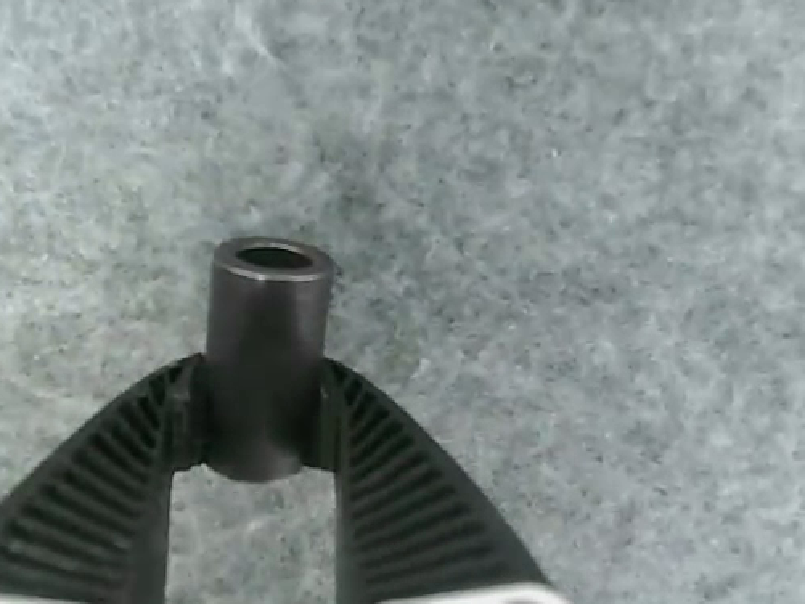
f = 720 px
Measured across, the sleeve @ (x=270, y=334) comes to 20 mm.
The estimated length of the sleeve @ (x=270, y=334) is 40 mm.
